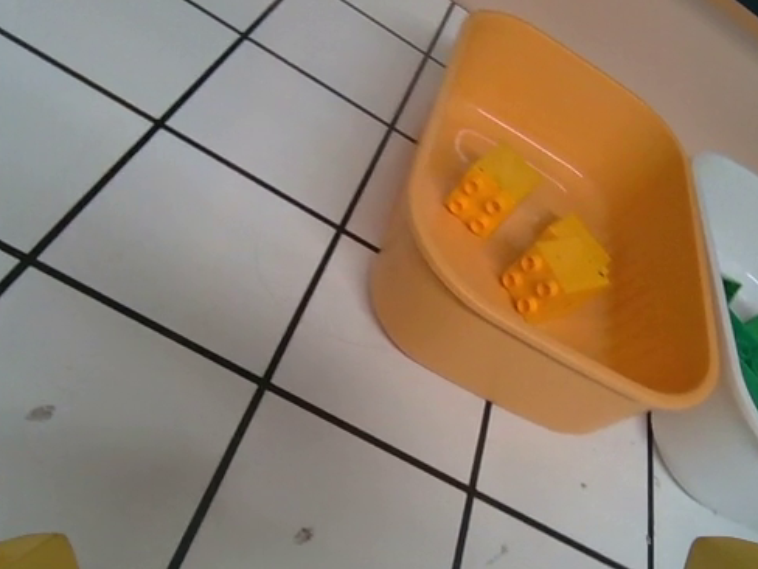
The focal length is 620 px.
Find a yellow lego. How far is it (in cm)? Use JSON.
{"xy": [500, 179], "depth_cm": 32.9}
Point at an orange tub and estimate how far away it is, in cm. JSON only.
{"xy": [634, 350], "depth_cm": 32.4}
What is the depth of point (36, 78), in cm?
27.2
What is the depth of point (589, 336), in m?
0.343
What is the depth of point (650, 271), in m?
0.347
